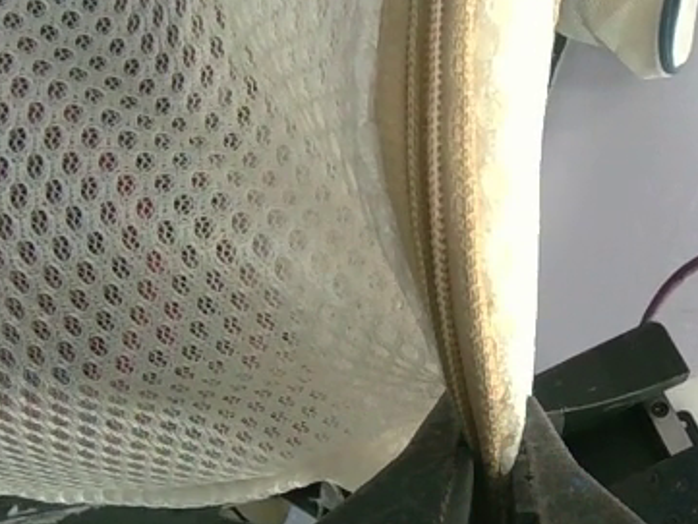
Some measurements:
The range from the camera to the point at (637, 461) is 0.268 m.
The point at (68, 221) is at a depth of 0.153 m.
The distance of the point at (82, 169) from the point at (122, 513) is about 0.417 m.
